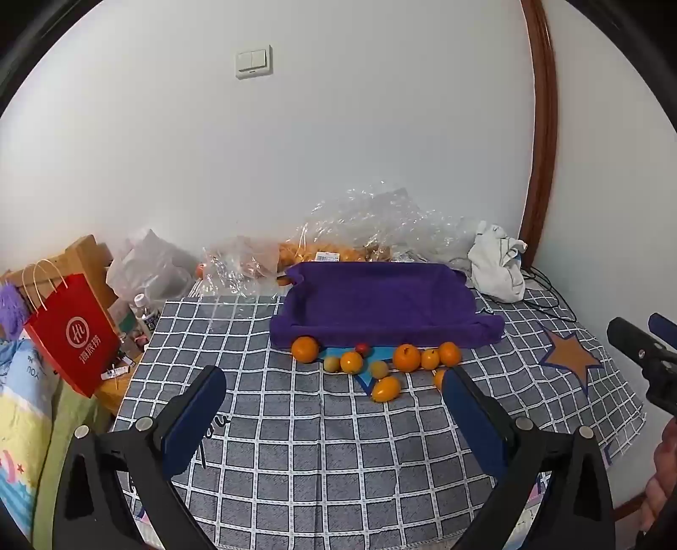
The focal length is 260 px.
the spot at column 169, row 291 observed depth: 60.0 centimetres
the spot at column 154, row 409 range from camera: 28.9 centimetres
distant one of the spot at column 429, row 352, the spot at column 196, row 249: The spot at column 196, row 249
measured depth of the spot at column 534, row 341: 38.8 centimetres
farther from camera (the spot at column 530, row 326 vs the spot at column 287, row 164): The spot at column 287, row 164
